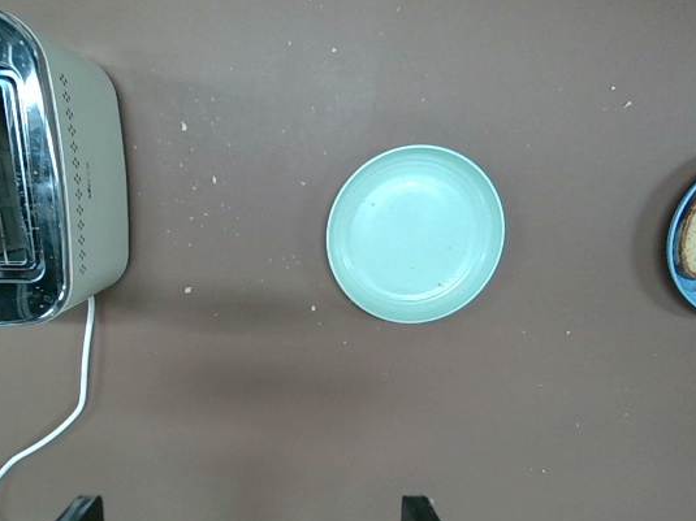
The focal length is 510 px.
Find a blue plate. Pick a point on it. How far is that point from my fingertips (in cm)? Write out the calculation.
Where the fingertips would meet: at (254, 506), depth ≈ 16.4 cm
Blue plate: at (416, 220), depth ≈ 57.0 cm
Forward = object depth − fingertip depth = 57.0 − 16.4 = 40.6 cm
Right of the fingertips ≈ 15.8 cm
Down from the fingertips ≈ -17.1 cm
Total distance = √(forward² + right² + down²) = √(40.6² + 15.8² + (-17.1)²) = 46.8 cm
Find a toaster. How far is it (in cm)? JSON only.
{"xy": [29, 109], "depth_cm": 38.3}
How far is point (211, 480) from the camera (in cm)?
67.0
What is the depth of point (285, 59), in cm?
53.4
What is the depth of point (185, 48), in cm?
53.3
